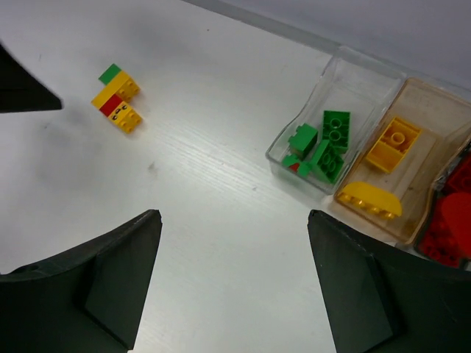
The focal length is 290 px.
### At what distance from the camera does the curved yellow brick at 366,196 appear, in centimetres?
30 centimetres

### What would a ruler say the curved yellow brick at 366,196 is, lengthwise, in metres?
0.06 metres

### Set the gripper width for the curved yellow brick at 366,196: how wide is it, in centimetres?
3 centimetres

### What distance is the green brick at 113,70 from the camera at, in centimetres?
40 centimetres

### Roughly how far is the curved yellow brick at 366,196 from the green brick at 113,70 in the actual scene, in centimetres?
37 centimetres

